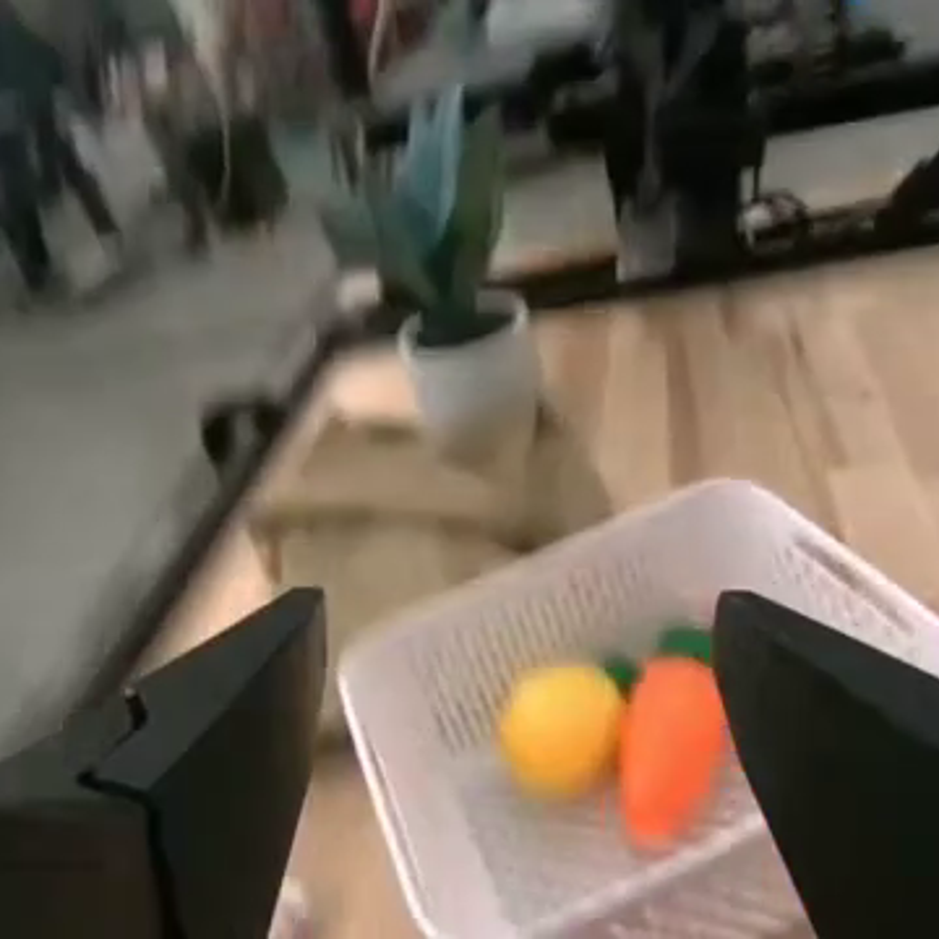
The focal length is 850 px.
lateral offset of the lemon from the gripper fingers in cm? 3.4cm to the right.
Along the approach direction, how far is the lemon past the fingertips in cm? Approx. 17.9cm.
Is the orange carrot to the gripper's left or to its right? Right.
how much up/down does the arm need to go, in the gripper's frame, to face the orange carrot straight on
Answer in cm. 13.4cm down.
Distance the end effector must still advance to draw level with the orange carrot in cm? Approx. 16.6cm.
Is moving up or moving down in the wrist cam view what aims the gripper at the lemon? Down.
